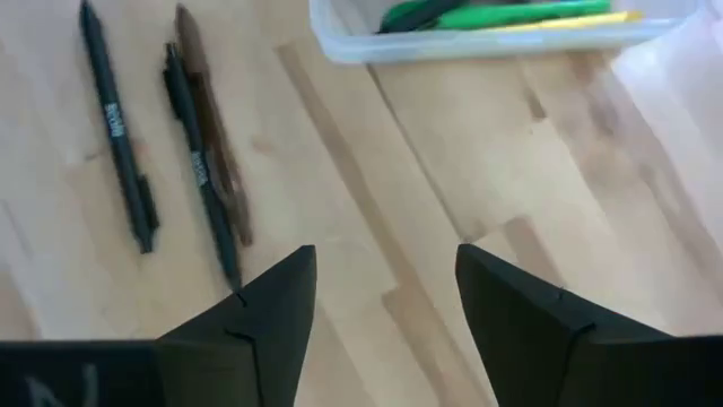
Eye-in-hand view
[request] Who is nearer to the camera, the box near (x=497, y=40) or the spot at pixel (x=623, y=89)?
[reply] box near (x=497, y=40)
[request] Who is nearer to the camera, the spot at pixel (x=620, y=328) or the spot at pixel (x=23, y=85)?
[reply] spot at pixel (x=620, y=328)
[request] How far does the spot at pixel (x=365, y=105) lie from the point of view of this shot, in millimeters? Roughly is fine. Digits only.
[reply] 218
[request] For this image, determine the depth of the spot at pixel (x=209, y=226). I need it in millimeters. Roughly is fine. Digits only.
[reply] 203
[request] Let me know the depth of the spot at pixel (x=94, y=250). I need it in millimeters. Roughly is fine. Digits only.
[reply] 197
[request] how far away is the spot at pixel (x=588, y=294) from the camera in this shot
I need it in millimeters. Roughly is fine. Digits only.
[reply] 220
